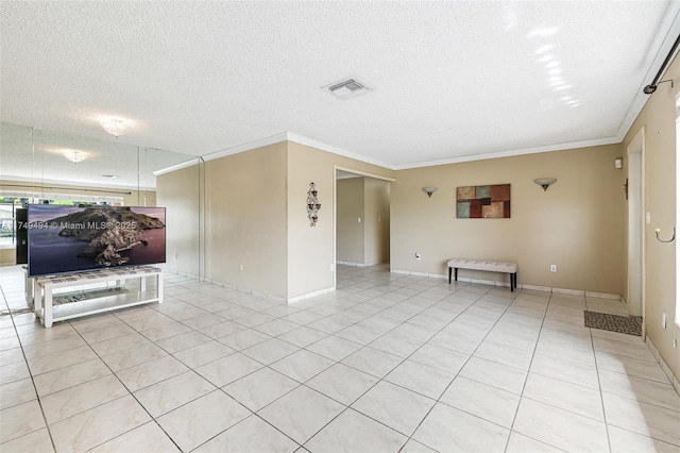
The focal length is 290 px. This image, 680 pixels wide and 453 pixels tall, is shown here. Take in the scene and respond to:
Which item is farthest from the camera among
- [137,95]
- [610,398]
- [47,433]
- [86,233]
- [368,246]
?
[368,246]

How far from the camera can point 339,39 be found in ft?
6.88

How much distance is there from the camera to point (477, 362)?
2623 mm

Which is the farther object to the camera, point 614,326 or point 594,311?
point 594,311

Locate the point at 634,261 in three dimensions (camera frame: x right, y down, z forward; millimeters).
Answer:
(4050, 474, 3975)

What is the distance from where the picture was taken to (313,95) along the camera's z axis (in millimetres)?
3033

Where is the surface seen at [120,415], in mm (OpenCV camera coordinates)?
(-1440, 1237, 1898)

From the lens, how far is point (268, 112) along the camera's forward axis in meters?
3.54

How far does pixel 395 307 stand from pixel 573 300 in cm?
293

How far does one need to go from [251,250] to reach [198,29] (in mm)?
3581

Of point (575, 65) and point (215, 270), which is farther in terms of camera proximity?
point (215, 270)

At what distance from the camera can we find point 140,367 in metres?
2.53

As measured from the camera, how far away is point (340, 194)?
8.62 m

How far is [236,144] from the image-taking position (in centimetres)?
505

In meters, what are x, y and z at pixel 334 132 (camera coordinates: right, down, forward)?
(-0.09, -1.41, 4.33)

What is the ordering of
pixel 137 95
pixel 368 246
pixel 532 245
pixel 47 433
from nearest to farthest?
pixel 47 433 < pixel 137 95 < pixel 532 245 < pixel 368 246

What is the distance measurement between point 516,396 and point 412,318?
1.70m

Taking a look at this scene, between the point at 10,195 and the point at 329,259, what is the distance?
4619mm

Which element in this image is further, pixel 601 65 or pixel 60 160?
pixel 60 160

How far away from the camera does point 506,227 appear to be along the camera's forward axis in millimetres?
5582

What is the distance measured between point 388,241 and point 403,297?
424 cm

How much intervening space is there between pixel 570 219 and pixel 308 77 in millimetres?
5008

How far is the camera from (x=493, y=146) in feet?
16.8
